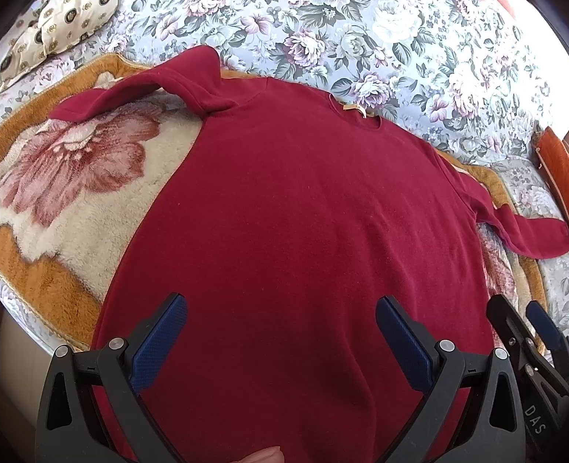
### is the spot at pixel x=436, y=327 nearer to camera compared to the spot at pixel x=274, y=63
Yes

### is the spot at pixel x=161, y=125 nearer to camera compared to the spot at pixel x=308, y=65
Yes

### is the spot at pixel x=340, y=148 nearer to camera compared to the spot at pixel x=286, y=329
No

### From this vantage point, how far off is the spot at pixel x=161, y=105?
234 mm

